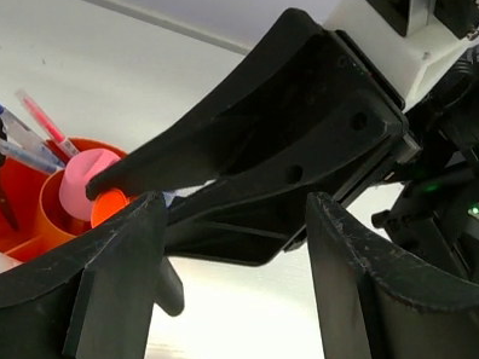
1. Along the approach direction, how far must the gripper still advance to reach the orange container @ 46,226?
Approx. 7.8 centimetres.
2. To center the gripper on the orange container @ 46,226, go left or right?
Left for the orange container @ 46,226.
